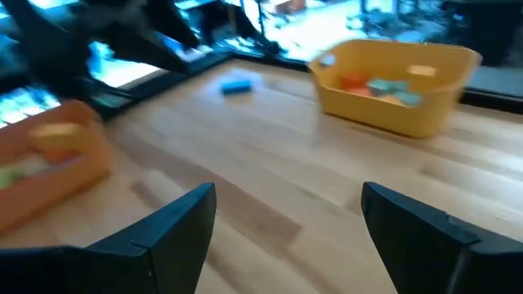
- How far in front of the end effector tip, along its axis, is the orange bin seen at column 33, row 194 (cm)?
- 18.2 centimetres.
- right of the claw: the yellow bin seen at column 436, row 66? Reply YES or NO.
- YES.
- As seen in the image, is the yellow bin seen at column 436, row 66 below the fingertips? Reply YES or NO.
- NO.
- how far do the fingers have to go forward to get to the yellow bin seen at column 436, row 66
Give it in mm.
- 312 millimetres.
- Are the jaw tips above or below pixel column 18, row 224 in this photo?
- Above.
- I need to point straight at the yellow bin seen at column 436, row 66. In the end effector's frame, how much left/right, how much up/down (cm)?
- Right: 23.8 centimetres, then up: 3.0 centimetres.
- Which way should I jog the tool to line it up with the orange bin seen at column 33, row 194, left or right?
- Left.
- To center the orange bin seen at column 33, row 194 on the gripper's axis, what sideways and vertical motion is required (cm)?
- Left: 29.3 centimetres, then down: 11.0 centimetres.
